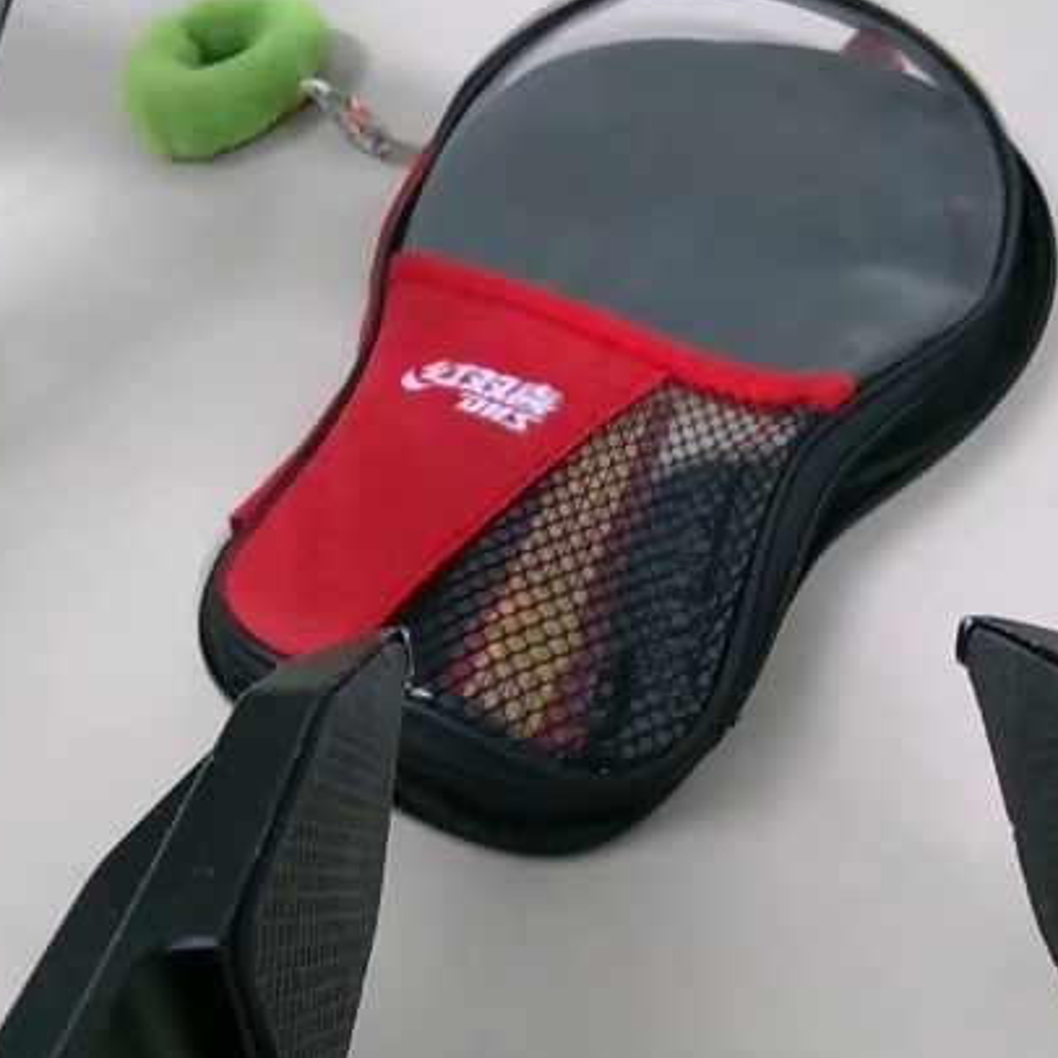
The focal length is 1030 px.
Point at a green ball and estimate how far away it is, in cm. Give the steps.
Pixel: (214, 74)
Edge pixels: (126, 113), (324, 27)
Apparent span = √((324 − 126)² + (113 − 27)²) = 216 px
True span ≈ 6.9 cm
Distance = focal length × true span ÷ apparent span = 1030 × 6.9 ÷ 216 = 32.9 cm
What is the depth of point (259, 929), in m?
0.062
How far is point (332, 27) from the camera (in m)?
0.347
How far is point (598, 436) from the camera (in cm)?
22.4
